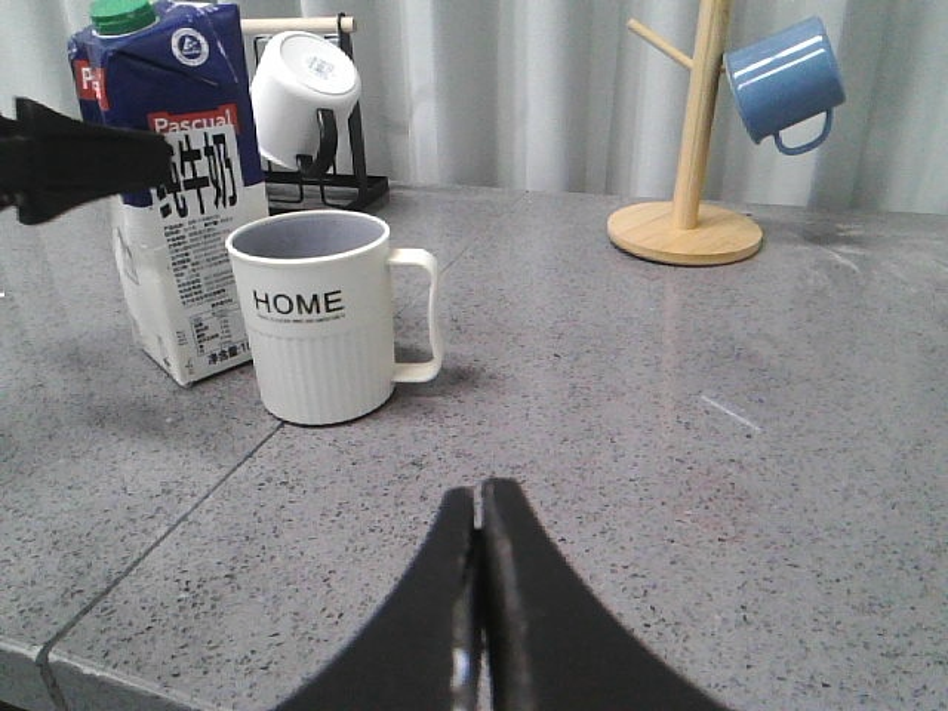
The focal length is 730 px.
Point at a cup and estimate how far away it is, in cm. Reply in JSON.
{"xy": [311, 270], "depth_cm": 34.5}
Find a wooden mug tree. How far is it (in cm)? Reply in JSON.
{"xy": [686, 230], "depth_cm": 62.2}
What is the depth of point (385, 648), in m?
0.071
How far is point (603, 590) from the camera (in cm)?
28.9
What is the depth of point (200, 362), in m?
0.432
